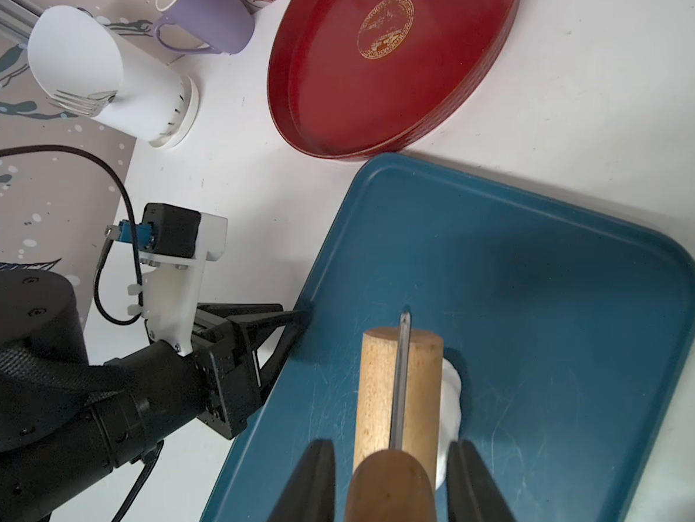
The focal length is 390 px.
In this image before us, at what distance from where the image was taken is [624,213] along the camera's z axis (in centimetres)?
23.1

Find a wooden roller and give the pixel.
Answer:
(424, 386)

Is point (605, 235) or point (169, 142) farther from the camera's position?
point (169, 142)

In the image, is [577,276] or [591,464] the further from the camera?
[577,276]

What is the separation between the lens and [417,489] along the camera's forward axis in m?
0.078

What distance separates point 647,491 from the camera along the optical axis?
200mm

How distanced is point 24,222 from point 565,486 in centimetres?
78.3

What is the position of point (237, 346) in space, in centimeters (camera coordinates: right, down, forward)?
(-7.5, 5.4, 29.1)

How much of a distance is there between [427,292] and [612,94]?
18.4cm

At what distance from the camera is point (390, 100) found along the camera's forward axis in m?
0.372

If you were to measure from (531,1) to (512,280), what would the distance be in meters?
0.223

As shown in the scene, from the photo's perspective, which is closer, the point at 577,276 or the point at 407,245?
the point at 577,276

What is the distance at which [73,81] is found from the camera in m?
0.565

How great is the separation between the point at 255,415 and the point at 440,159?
0.892ft

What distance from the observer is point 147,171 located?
2.187 feet

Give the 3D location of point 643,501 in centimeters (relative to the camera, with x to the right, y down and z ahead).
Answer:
(15.7, 11.8, 20.0)

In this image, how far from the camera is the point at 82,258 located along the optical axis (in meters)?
0.720

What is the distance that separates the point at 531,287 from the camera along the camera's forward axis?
0.253 metres
